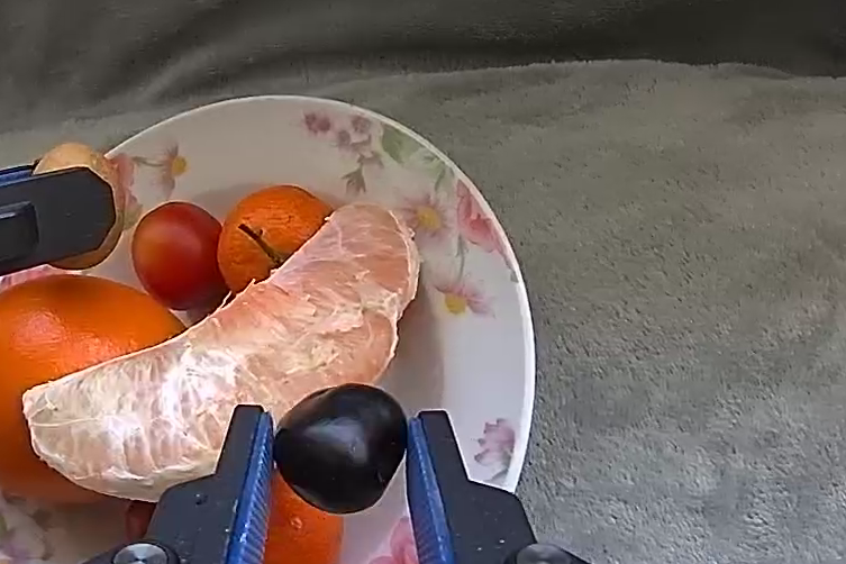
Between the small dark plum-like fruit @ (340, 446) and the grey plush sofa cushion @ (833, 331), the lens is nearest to the small dark plum-like fruit.
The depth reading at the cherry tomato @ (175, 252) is 203 mm.
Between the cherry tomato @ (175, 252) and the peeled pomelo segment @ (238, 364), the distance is 67 mm.
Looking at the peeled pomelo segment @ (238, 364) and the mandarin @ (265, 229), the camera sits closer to the peeled pomelo segment.
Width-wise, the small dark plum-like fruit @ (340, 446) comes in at 23 mm.
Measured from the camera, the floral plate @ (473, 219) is 174 mm away.
